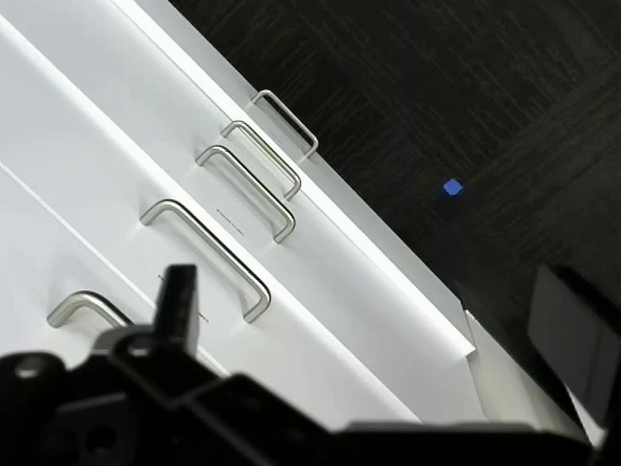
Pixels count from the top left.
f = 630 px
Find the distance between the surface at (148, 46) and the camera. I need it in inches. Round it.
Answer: 28 inches
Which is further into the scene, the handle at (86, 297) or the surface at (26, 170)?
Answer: the surface at (26, 170)
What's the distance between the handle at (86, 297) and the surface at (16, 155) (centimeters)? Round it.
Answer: 13 centimeters
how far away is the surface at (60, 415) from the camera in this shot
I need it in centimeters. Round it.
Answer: 10 centimeters
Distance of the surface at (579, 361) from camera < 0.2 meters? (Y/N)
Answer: Y
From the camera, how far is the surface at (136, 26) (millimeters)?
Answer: 731 millimeters
